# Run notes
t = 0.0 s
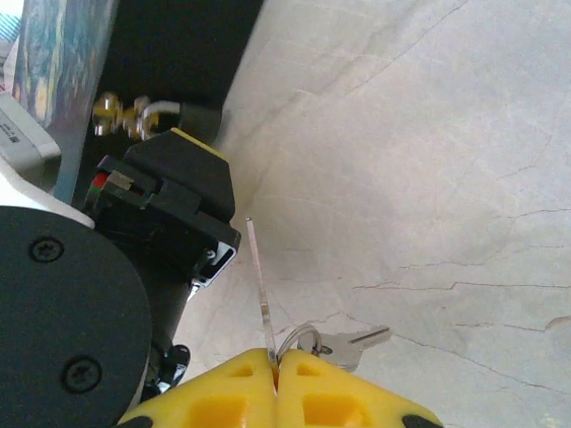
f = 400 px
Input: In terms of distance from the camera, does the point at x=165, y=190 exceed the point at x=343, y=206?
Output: Nope
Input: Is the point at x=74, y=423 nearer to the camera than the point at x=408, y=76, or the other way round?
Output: The point at x=74, y=423 is the nearer one.
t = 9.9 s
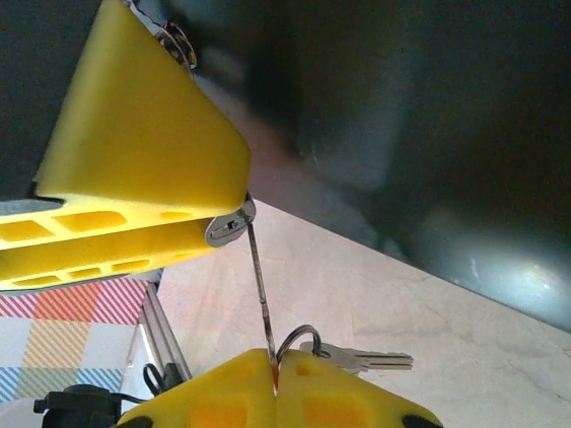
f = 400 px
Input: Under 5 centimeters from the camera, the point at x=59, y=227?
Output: Nope
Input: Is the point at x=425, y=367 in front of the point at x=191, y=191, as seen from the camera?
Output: Nope
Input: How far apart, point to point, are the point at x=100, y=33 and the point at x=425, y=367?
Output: Around 19.6 centimeters, point to point.
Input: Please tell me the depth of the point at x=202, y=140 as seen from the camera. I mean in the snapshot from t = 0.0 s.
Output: About 25.4 centimeters.
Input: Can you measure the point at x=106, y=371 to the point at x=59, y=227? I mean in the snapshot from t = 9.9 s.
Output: ~72.2 centimeters
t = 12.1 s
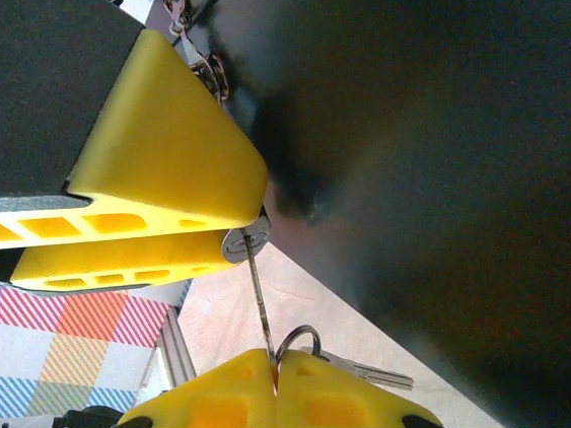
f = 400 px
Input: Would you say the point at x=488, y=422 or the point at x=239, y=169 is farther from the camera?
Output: I'd go with the point at x=488, y=422.
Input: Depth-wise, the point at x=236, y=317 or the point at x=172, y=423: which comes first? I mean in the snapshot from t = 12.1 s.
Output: That's the point at x=172, y=423.
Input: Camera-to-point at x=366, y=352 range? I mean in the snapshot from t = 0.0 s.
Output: I'd say 19.6 centimeters.
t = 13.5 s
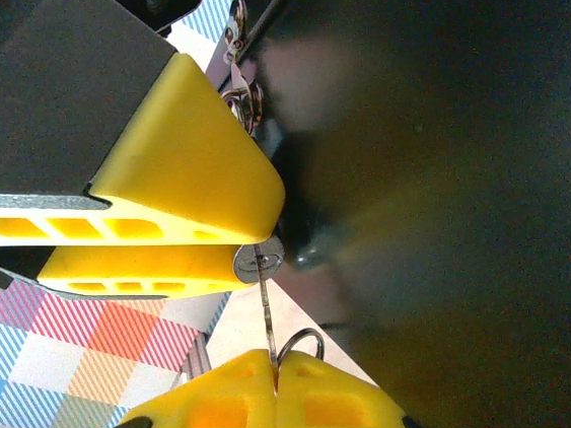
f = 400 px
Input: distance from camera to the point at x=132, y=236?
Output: Close to 8.4 centimeters.
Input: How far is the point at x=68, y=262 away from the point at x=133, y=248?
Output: roughly 1.9 centimeters
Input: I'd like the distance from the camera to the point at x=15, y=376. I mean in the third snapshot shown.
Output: Estimated at 59.9 centimeters.
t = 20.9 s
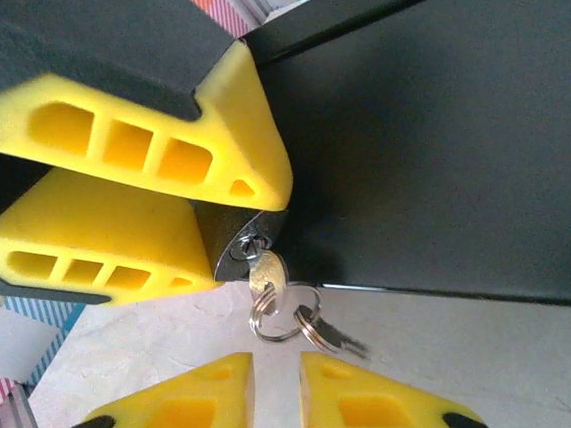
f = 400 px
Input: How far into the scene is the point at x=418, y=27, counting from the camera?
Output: Its depth is about 9.1 centimeters.
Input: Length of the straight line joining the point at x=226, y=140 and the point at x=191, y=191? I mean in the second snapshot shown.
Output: It comes to 1.4 centimeters.
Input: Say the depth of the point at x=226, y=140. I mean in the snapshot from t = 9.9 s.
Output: I'd say 7.8 centimeters.
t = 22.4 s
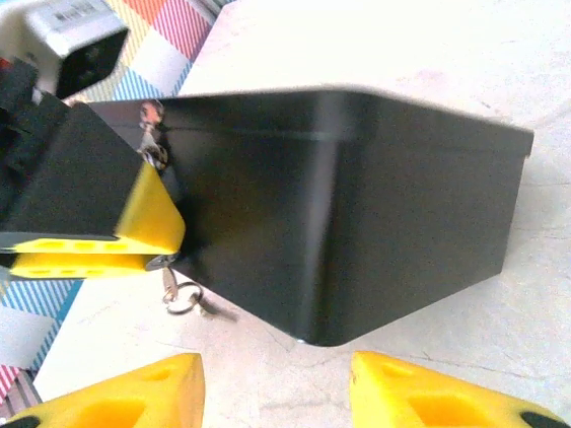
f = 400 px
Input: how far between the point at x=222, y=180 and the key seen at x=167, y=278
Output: The distance is about 6.4 centimeters.
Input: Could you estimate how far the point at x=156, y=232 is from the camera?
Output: That's 16.2 centimeters.
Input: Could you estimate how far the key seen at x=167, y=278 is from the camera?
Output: About 18.9 centimeters from the camera.
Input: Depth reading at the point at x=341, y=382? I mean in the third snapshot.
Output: The camera is 7.3 centimeters from the point at x=341, y=382.
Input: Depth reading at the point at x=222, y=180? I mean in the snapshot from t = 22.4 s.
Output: Close to 15.6 centimeters.
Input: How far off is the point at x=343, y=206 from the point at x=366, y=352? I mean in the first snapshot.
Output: It's about 7.3 centimeters.
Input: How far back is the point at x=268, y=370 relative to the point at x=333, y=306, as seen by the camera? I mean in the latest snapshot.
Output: Estimated 20.0 centimeters.
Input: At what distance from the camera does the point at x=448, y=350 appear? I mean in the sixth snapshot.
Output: Maybe 25.1 centimeters.
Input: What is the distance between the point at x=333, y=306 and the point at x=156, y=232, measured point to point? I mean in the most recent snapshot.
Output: Somewhere around 8.0 centimeters.
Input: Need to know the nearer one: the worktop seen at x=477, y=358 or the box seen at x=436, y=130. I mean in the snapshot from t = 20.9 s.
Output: The box is closer.
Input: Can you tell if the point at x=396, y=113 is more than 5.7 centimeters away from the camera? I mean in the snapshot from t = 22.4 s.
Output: Yep
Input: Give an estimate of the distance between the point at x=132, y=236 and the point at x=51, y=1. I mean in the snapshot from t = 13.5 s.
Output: About 5.2 centimeters.
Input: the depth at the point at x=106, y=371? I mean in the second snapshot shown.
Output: It's 67.4 centimeters away.
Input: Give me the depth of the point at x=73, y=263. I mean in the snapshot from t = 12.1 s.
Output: It's 10.5 centimeters away.
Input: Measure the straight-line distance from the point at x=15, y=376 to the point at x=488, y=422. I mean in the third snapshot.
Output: Straight line: 68.3 centimeters.
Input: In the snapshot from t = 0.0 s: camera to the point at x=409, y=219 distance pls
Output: 18.1 centimeters from the camera.
